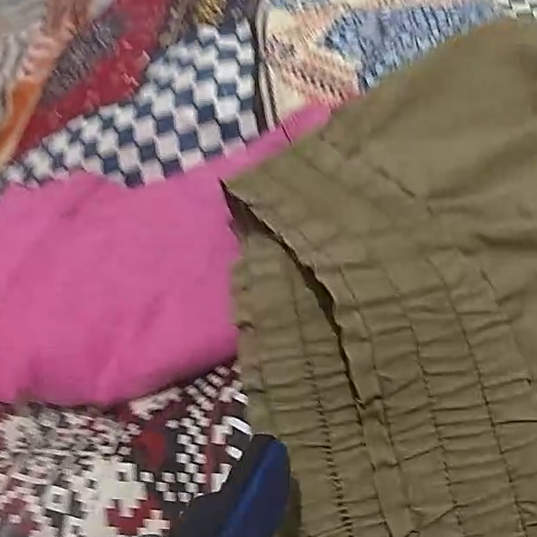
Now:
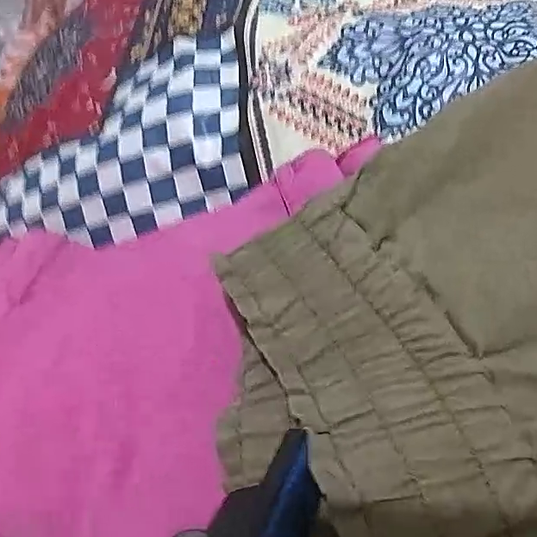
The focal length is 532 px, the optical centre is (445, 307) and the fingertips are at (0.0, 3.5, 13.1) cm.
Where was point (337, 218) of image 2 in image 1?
[316, 142]
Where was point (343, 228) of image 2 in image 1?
[321, 148]
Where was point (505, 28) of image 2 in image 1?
[463, 18]
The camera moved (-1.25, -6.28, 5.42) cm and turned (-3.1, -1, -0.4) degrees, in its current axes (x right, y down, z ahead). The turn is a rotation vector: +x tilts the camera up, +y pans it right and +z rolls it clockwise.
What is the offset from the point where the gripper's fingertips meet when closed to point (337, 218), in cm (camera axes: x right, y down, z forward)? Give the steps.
In image 1: (316, 142)
Lens distortion: too large to triangulate
Estimated depth ≈ 17.6 cm
Right of the camera = (x − centre x) × depth ÷ focal length = (337 − 445) × 17.6 ÷ 532 = -3.6 cm
Down from the camera = (y − centre y) × depth ÷ focal length = (218 − 307) × 17.6 ÷ 532 = -2.9 cm
From the fingertips = (right, down, depth) − fingertips = (-3.6, -2.9, 17.6) − (0.0, 3.5, 13.1) = (-3.6, -6.4, 4.5) cm
Is that point where the fingertips would close? no
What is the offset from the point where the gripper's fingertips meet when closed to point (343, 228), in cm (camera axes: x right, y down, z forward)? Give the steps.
In image 1: (321, 148)
Lens distortion: too large to triangulate
Estimated depth ≈ 17.3 cm
Right of the camera = (x − centre x) × depth ÷ focal length = (343 − 445) × 17.3 ÷ 532 = -3.3 cm
Down from the camera = (y − centre y) × depth ÷ focal length = (228 − 307) × 17.3 ÷ 532 = -2.6 cm
From the fingertips = (right, down, depth) − fingertips = (-3.3, -2.6, 17.3) − (0.0, 3.5, 13.1) = (-3.3, -6.1, 4.2) cm
Is that point where the fingertips would close? no
